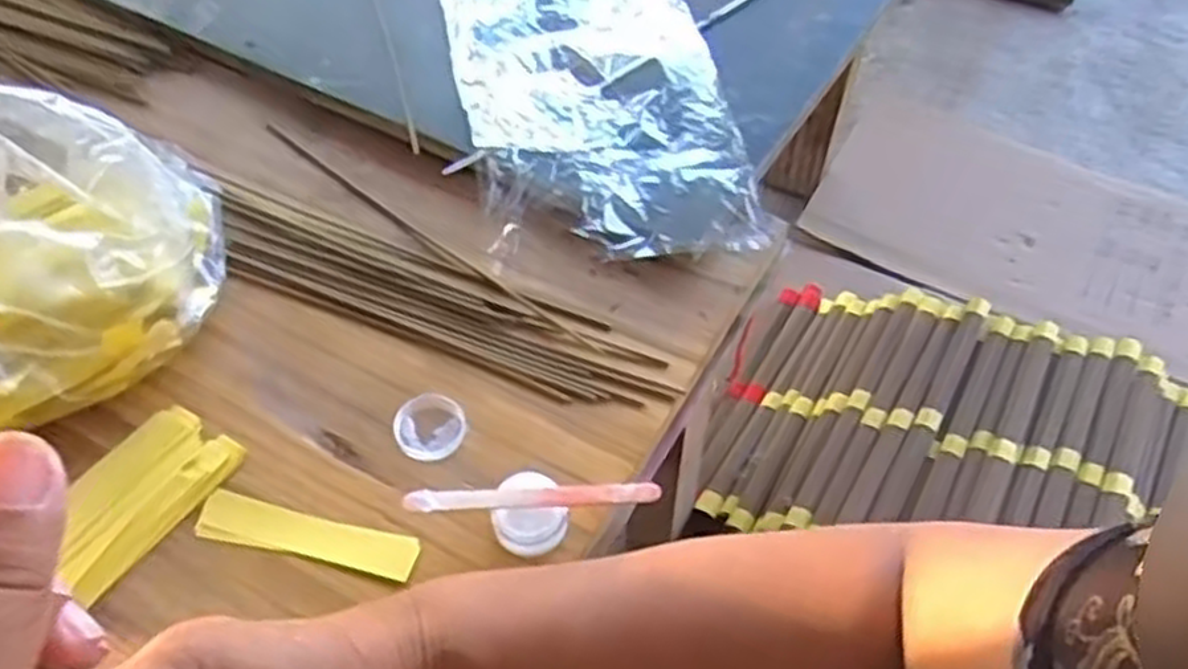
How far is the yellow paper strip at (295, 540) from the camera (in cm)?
47.5
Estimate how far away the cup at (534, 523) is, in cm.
46.7
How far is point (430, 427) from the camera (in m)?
0.502
